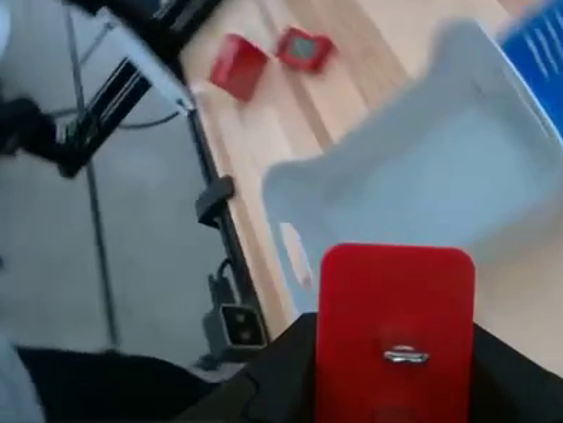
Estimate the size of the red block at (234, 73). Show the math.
Physical size: about 5.9 cm
Edges: (227, 91), (249, 42)
Apparent size = sqrt((249 - 227)^2 + (91 - 42)^2) = 54 px
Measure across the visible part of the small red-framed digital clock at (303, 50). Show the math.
Physical size: about 3.9 cm
Edges: (299, 68), (309, 33)
Apparent size = sqrt((309 - 299)^2 + (68 - 33)^2) = 36 px
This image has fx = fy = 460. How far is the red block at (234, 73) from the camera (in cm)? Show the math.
Depth = focal length * physical size / apparent size = 460 * 5.9 / 54 = 50.3 cm
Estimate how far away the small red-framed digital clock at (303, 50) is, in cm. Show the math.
Depth = focal length * physical size / apparent size = 460 * 3.9 / 36 = 49.8 cm
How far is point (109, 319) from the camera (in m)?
2.24
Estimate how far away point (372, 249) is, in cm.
8.2
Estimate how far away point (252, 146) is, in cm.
50.8
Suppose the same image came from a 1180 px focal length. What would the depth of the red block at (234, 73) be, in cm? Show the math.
Depth = focal length * physical size / apparent size = 1180 * 5.9 / 54 = 128.9 cm
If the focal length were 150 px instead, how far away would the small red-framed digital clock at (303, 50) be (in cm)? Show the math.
Depth = focal length * physical size / apparent size = 150 * 3.9 / 36 = 16.2 cm
